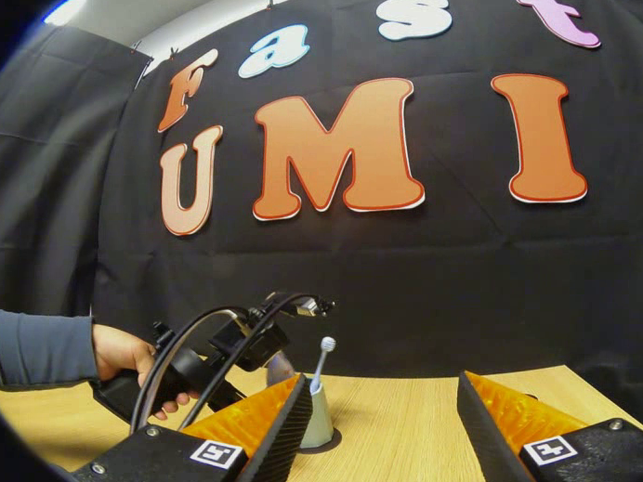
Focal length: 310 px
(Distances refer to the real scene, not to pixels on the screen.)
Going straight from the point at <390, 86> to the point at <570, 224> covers 44.2 centimetres.
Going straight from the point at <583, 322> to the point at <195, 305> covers 89.0 centimetres.
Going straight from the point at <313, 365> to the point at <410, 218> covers 40.4 centimetres.
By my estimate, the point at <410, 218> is 48.8 centimetres from the camera.
